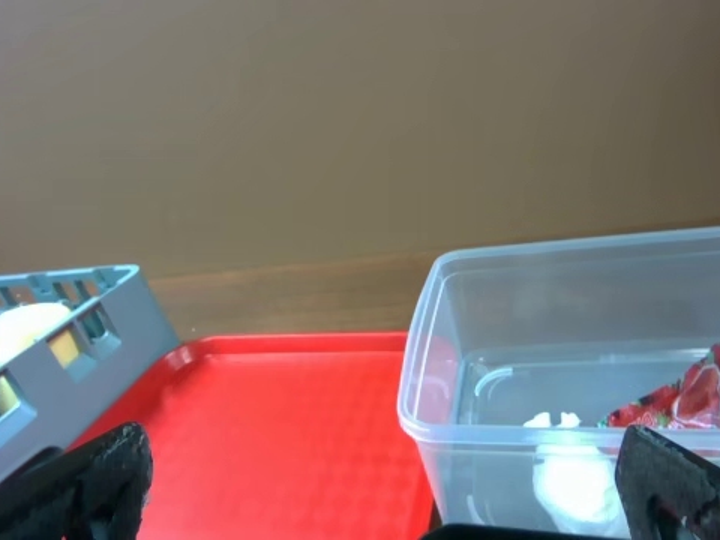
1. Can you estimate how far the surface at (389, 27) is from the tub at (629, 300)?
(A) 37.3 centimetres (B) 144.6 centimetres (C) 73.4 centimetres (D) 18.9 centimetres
(A)
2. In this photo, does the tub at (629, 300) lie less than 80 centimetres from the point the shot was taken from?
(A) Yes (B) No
(A)
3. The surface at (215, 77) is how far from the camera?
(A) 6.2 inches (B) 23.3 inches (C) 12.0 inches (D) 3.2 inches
(B)
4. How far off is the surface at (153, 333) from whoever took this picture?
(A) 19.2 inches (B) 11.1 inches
(A)
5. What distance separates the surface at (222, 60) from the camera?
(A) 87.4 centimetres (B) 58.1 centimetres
(B)
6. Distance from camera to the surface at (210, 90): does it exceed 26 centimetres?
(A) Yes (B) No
(A)
